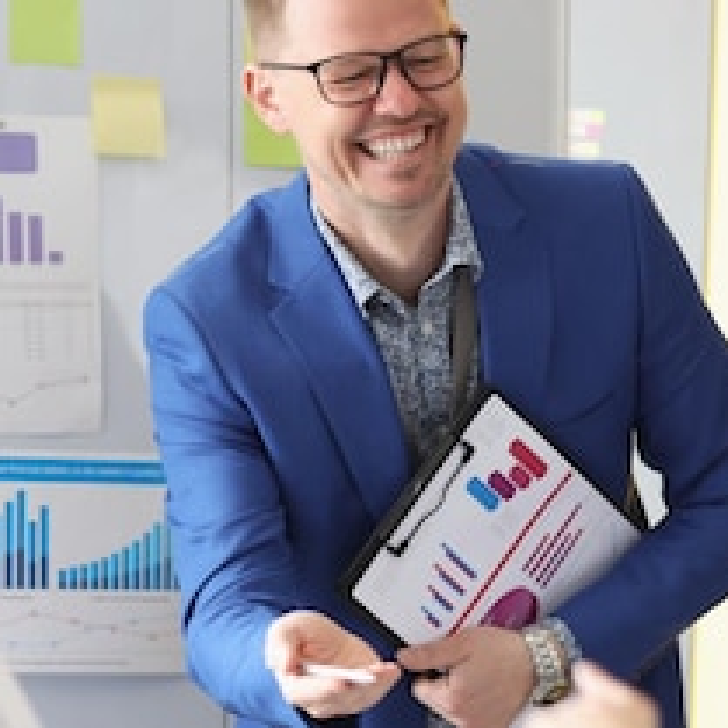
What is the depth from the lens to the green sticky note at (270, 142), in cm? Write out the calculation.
Edges: (246, 101), (246, 165)
Physical span parallel to the image plane: about 8.2 cm
Span in pixels = 165 - 101 = 64 px
Focal length: about 2900 px
Distance = focal length * physical span / span in pixels = 2900 * 8.2 / 64 = 371.6 cm
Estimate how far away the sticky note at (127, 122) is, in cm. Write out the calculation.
Edges: (127, 76), (127, 158)
Physical span parallel to the image plane: about 10.2 cm
Span in pixels = 158 - 76 = 82 px
Distance = focal length * physical span / span in pixels = 2900 * 10.2 / 82 = 360.7 cm
